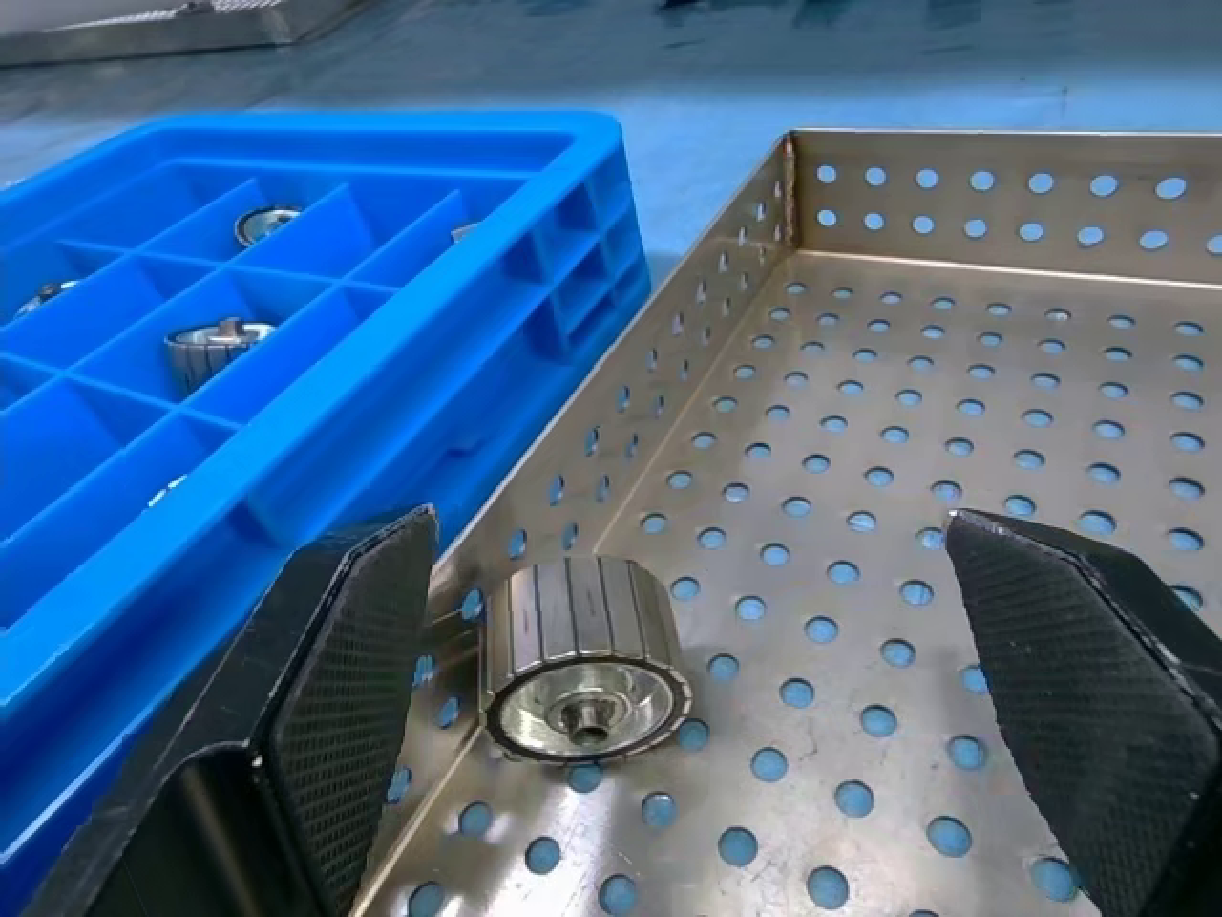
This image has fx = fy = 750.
* **the metal roller at 583,682 aperture needed:** 32 mm
